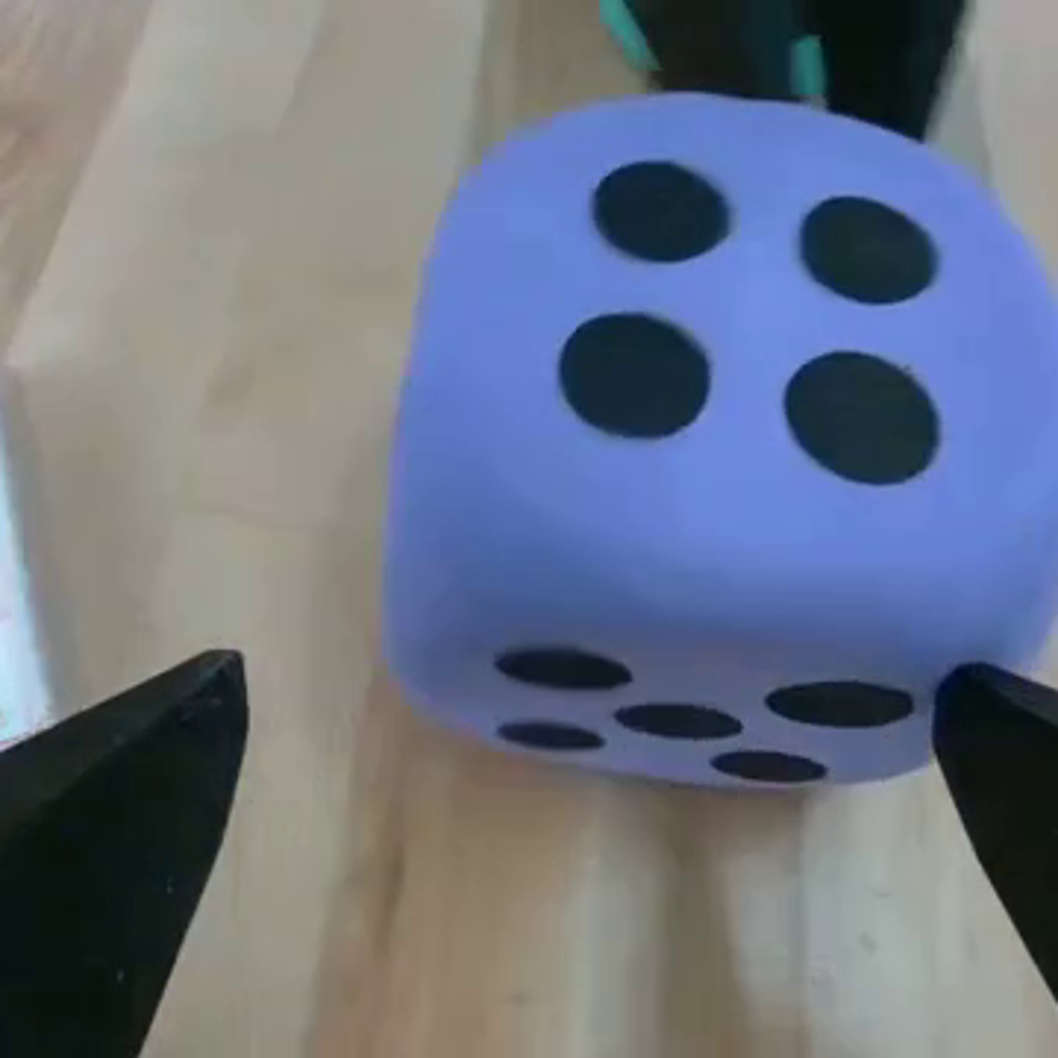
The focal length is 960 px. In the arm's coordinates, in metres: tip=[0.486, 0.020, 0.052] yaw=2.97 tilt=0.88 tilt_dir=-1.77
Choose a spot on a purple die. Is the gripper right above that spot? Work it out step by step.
Purple die: at (736, 498)
Spot straight below the gripper: (600, 695)
Error right in the image: about 0.013 m
Error up in the image: about 0.014 m
Image right, in the arm's axes = (cos(yaw), sin(yaw)) = (cos(2.97), sin(2.97)) = (-0.985, 0.171)
Image up, in the arm's axes = (-sin(yaw), cos(yaw)) = (-0.171, -0.985)
Move = error right * image right + error up * image up = 0.013 * (-0.985, 0.171) + 0.014 * (-0.171, -0.985) = (-0.015, -0.012) m
Goal = tip + move = (0.486, 0.020) + (-0.015, -0.012) = (0.471, 0.008) m
Distance to move = sqrt((-0.015)^2 + (-0.012)^2) = 0.019 m
Lined up (within 0.02 m)? 0.019 < 0.02, so yes
